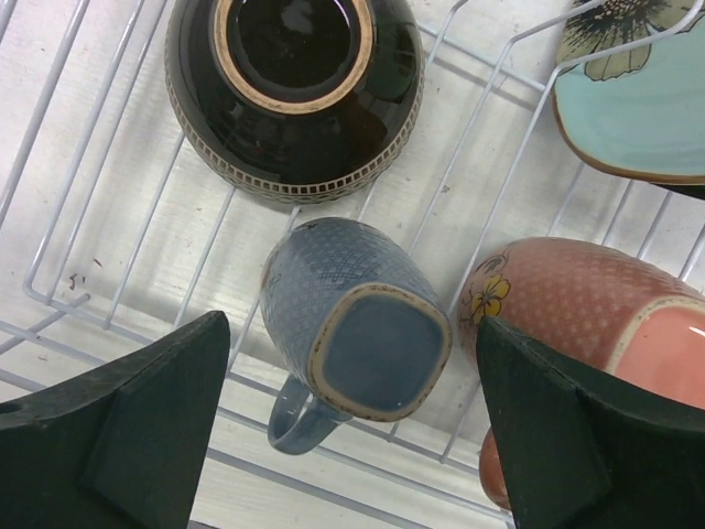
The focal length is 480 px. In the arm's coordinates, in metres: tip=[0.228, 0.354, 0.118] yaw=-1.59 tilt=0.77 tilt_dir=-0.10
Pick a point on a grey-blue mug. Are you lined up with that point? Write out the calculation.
Grey-blue mug: at (356, 322)
Going straight down, the gripper lands at: (351, 322)
Offset right in the picture ~ 0.001 m
Offset up in the picture ~ 0.003 m
Picture right, in the arm's axes = (cos(yaw), sin(yaw)) = (cos(-1.59), sin(-1.59)) = (-0.019, -1.000)
Picture up, in the arm's axes = (-sin(yaw), cos(yaw)) = (1.000, -0.019)
Move = offset right * picture right + offset up * picture up = 0.001 * (-0.019, -1.000) + 0.003 * (1.000, -0.019) = (0.003, -0.001) m
Target = tip + move = (0.228, 0.354) + (0.003, -0.001) = (0.231, 0.353) m
Length of the move = sqrt(0.003**2 + (-0.001)**2) = 0.003 m
Lined up (within 0.02 m)? 0.003 < 0.02, so yes
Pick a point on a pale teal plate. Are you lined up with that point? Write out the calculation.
Pale teal plate: at (700, 109)
Going straight down, the gripper lands at: (351, 322)
Offset right in the picture ~ 0.125 m
Offset up in the picture ~ 0.071 m
Picture right, in the arm's axes = (cos(yaw), sin(yaw)) = (cos(-1.59), sin(-1.59)) = (-0.019, -1.000)
Picture up, in the arm's axes = (-sin(yaw), cos(yaw)) = (1.000, -0.019)
Move = offset right * picture right + offset up * picture up = 0.125 * (-0.019, -1.000) + 0.071 * (1.000, -0.019) = (0.069, -0.126) m
Target = tip + move = (0.228, 0.354) + (0.069, -0.126) = (0.297, 0.228) m
Length of the move = sqrt(0.069**2 + (-0.126)**2) = 0.144 m
Lined up (within 0.02 m)? 0.144 >= 0.02, so no
